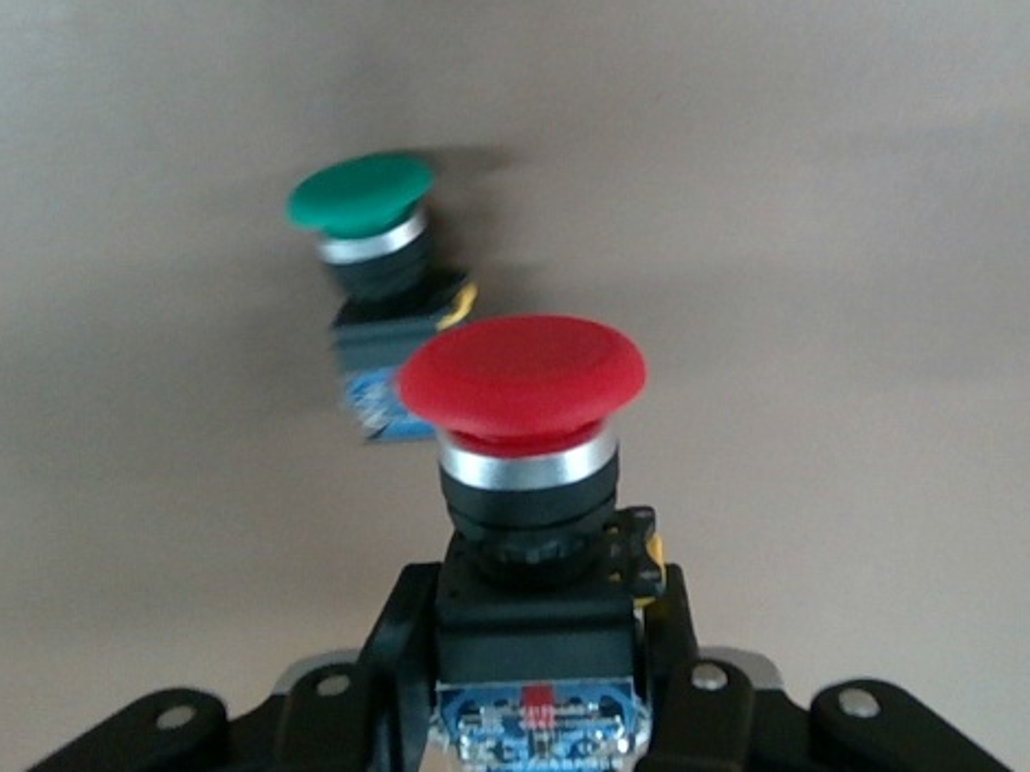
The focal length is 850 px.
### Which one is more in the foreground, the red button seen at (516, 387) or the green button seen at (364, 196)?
the red button

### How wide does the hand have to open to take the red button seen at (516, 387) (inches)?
approx. 1.5 inches

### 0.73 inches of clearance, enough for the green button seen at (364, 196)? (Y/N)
N

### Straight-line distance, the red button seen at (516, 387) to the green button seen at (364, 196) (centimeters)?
approx. 11.2 centimeters

